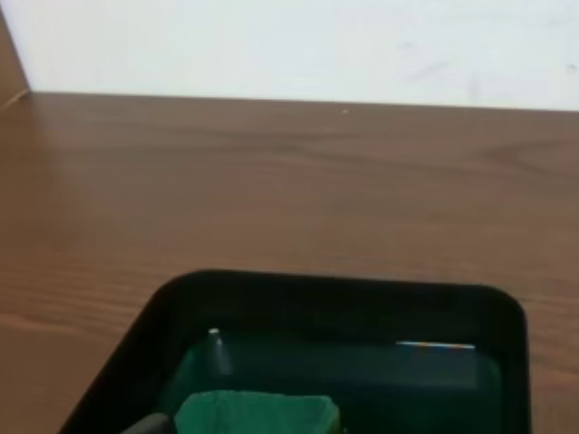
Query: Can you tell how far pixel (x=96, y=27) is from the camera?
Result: approx. 70.9 cm
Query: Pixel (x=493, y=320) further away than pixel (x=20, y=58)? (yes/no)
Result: no
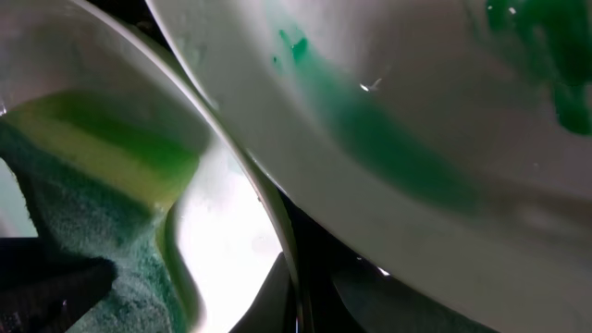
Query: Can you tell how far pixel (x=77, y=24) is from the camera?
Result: approx. 9.4 cm
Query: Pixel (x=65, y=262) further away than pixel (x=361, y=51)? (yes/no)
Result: yes
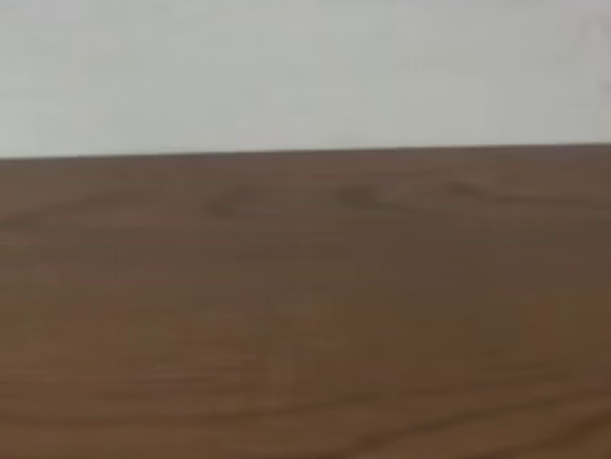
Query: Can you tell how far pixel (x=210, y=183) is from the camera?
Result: approx. 56.5 cm
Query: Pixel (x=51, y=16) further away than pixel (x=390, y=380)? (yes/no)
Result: yes
